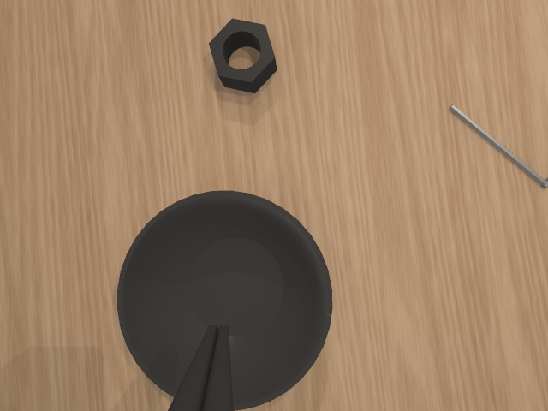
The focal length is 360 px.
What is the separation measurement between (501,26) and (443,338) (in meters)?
0.210

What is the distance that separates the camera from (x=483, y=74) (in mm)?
243

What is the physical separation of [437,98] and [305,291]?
0.509 feet

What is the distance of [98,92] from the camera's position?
10.30 inches

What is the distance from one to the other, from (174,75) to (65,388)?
0.756 ft

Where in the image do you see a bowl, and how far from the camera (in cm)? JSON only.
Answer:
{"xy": [230, 284], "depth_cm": 24.4}

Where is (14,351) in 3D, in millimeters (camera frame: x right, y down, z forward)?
(-183, 103, 257)

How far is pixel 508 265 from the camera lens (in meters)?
0.236

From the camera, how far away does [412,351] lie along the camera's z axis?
237 millimetres

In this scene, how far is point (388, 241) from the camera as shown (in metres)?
0.242

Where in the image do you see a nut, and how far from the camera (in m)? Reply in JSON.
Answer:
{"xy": [236, 40], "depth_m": 0.245}

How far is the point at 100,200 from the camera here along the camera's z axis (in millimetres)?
257

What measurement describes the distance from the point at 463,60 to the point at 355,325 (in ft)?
0.627

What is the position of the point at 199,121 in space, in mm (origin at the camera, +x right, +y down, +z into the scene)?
(-52, -59, 255)

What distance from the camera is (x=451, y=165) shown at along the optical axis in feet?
0.792

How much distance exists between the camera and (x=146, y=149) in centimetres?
25.7

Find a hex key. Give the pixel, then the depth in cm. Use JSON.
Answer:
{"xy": [500, 146], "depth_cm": 23.7}
